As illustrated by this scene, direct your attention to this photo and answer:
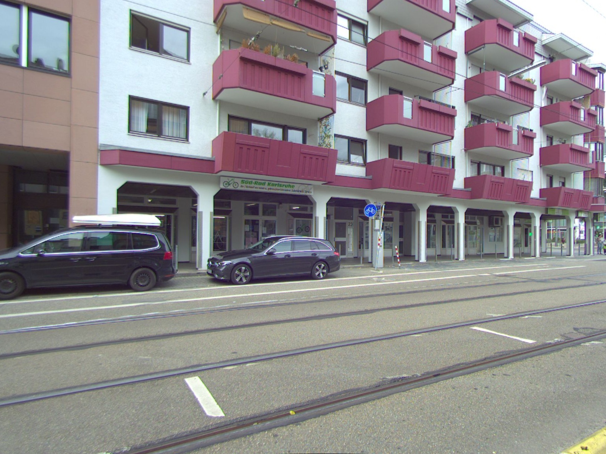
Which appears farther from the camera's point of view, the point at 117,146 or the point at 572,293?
the point at 117,146

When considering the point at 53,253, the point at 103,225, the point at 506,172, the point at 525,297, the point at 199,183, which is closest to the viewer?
the point at 525,297

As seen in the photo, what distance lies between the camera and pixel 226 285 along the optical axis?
1074 centimetres

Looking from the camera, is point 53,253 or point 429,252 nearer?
point 53,253

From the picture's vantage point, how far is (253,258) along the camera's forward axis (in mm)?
11921

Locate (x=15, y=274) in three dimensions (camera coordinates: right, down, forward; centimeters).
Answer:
(-685, 108, 937)

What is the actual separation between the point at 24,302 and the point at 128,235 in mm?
2900

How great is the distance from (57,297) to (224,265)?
4.22 m

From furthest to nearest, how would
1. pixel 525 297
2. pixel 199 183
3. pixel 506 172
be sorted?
pixel 506 172
pixel 199 183
pixel 525 297

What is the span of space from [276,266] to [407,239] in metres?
14.7

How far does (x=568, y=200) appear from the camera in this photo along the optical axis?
24930mm

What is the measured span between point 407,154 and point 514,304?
12729 millimetres

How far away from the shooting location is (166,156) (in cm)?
1290

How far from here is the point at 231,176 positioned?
14.4m

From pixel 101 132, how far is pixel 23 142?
2.03 meters

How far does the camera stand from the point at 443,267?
52.8ft

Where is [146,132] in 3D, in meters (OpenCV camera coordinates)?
(-5.31, -3.10, 13.10)

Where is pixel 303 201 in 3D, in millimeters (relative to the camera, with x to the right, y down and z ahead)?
(77, -1325, 20580)

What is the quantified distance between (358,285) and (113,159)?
8.57 meters

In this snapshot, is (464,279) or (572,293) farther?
(464,279)

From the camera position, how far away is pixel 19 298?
353 inches

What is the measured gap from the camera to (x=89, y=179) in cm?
1224

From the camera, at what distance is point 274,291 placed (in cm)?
951
